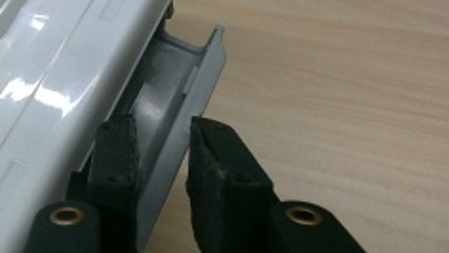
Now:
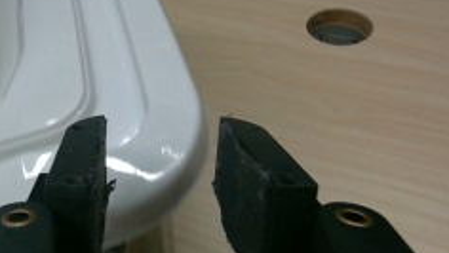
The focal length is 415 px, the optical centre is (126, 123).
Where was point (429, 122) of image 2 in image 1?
[375, 96]
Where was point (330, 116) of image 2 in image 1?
[262, 95]
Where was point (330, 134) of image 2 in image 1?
[262, 118]
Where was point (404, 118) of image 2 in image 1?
[347, 92]
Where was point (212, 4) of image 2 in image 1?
out of view
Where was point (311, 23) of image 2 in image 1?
out of view
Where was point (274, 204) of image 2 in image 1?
on the gripper
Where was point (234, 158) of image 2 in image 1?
on the gripper
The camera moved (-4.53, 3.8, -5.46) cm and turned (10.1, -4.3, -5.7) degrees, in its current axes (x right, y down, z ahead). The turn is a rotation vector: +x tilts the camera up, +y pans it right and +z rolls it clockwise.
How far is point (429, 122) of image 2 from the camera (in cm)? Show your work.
In image 1: (375, 96)
Lens distortion: small
Corrected for the turn = (375, 96) rotated by (-10.1, 4.3, 5.7) degrees = (420, 198)
Disparity in y = 198 - 122 = 76 px
Pixels from centre = 198 - 123 = 75 px
Depth = (focal length · move down - pixels from centre · move ahead) / disparity = (415 · 3.8 - 75 · (-5.46)) / 76 = (1577 - (-409.5)) / 76 = 1986.5 / 76 = 26.1 cm
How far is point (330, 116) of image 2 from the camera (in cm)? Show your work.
In image 1: (262, 95)
Lens distortion: small
Corrected for the turn = (262, 95) rotated by (-10.1, 4.3, 5.7) degrees = (297, 184)
Disparity in y = 184 - 116 = 68 px
Pixels from centre = 184 - 123 = 61 px
Depth = (focal length · move down - pixels from centre · move ahead) / disparity = (415 · 3.8 - 61 · (-5.46)) / 68 = (1577 - (-333.06)) / 68 = 1910.06 / 68 = 28.1 cm
